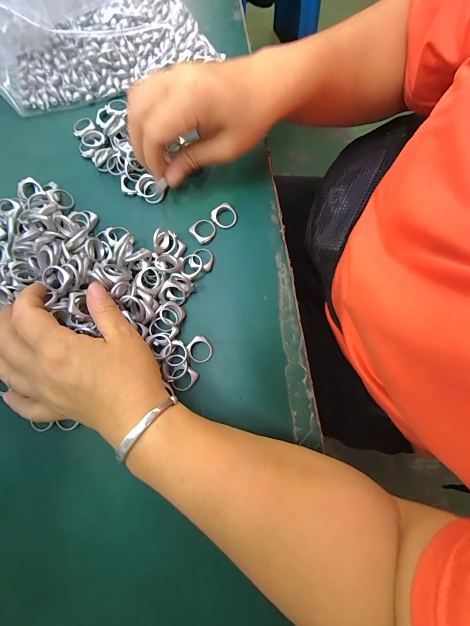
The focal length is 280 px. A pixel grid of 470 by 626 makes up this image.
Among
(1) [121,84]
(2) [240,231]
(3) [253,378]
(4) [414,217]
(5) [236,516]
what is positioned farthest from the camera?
(1) [121,84]

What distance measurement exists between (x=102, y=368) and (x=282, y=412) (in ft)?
0.457

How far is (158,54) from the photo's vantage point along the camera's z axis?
0.927 feet

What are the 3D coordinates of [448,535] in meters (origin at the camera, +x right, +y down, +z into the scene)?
(0.104, 0.109, 0.136)

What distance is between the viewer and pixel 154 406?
17.6 centimetres

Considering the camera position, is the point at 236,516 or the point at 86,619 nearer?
the point at 236,516

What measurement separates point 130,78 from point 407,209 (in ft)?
0.992

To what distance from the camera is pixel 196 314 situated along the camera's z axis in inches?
9.67

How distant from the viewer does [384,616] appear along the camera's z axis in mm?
139

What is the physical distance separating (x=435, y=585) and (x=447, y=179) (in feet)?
0.696

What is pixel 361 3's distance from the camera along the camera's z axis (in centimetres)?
124.4

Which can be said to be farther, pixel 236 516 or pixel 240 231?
pixel 240 231

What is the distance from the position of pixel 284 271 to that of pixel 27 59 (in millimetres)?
353

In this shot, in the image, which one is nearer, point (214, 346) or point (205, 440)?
point (205, 440)

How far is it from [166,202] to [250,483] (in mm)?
242

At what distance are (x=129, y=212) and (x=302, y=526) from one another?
280 mm

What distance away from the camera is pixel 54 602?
0.205 m

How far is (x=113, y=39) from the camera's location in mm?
283

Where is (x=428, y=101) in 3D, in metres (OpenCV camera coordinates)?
(0.166, -0.181, 0.238)

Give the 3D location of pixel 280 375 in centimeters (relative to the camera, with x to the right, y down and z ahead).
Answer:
(3.9, 5.3, 23.6)

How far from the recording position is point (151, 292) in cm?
23.8

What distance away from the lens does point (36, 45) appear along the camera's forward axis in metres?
0.290

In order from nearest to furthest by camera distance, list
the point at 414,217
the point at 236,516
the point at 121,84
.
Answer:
the point at 236,516 → the point at 414,217 → the point at 121,84
